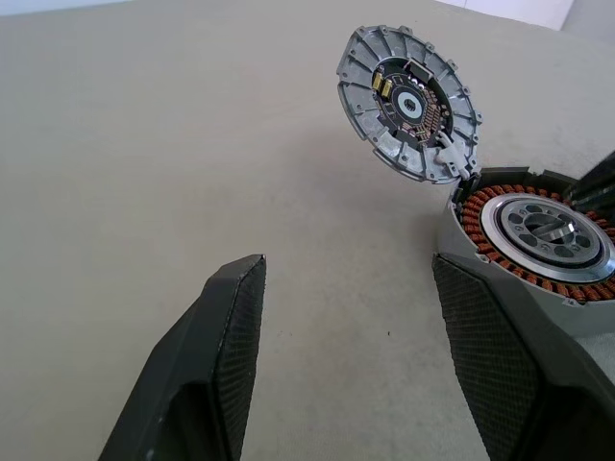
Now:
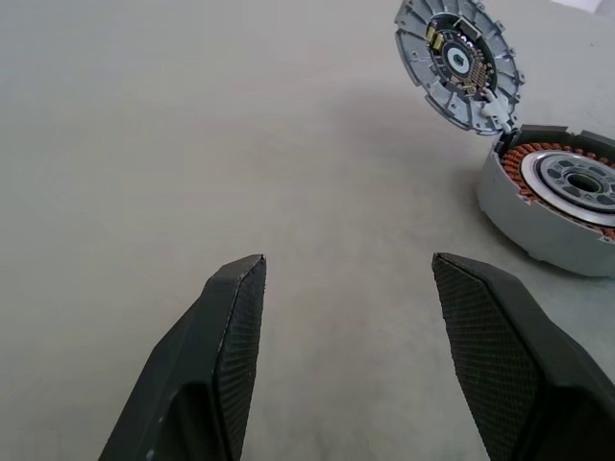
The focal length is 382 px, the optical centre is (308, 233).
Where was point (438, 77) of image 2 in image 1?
[387, 127]
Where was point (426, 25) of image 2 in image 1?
[371, 72]
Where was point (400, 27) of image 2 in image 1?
[342, 79]
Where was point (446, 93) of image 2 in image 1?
[396, 144]
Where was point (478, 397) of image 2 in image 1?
on the gripper
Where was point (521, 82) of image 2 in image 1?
[478, 122]
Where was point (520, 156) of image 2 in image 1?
[480, 202]
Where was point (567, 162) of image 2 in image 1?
[529, 207]
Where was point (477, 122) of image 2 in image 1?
[431, 172]
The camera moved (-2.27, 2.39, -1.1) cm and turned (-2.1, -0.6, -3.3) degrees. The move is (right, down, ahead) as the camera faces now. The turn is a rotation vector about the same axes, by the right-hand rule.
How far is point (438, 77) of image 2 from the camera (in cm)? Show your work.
Same point in image 1: (387, 127)
Lens distortion: small
Without the rotation = (387, 127) rotated by (2.1, 0.6, 3.3) degrees = (399, 116)
Disparity in x = 399 - 438 = -39 px
Pixels from centre = 399 - 308 = 91 px
Depth = (focal length · move right - pixels from centre · move ahead) / disparity = (382 · (-2.27) - 91 · (-1.1)) / (-39) = (-867.14 - (-100.1)) / (-39) = -767.04 / (-39) = 19.7 cm
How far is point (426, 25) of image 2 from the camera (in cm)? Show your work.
Same point in image 1: (371, 72)
Lens distortion: small
Without the rotation = (371, 72) rotated by (2.1, 0.6, 3.3) degrees = (386, 59)
Disparity in x = 386 - 426 = -40 px
Pixels from centre = 386 - 308 = 78 px
Depth = (focal length · move right - pixels from centre · move ahead) / disparity = (382 · (-2.27) - 78 · (-1.1)) / (-40) = (-867.14 - (-85.8)) / (-40) = -781.34 / (-40) = 19.5 cm
